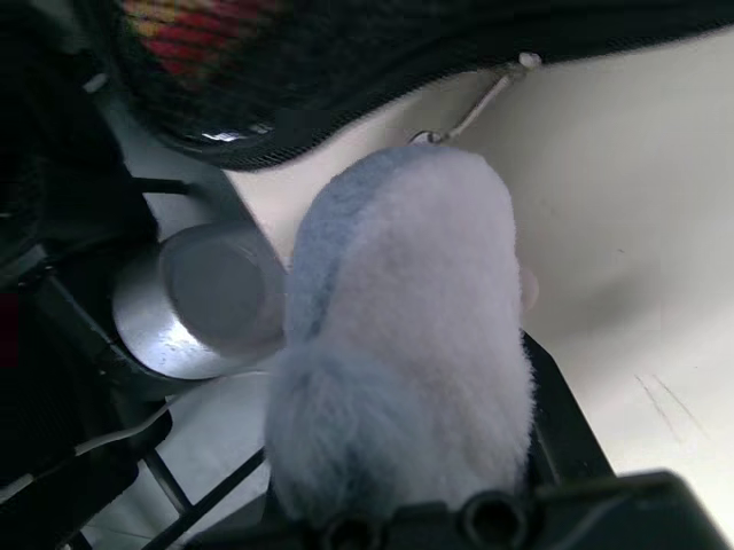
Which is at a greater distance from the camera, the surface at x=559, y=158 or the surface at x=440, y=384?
surface at x=559, y=158

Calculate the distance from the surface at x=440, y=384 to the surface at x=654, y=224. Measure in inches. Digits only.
3.6

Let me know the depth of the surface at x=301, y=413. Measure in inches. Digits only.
2.9

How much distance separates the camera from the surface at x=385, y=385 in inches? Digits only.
2.9

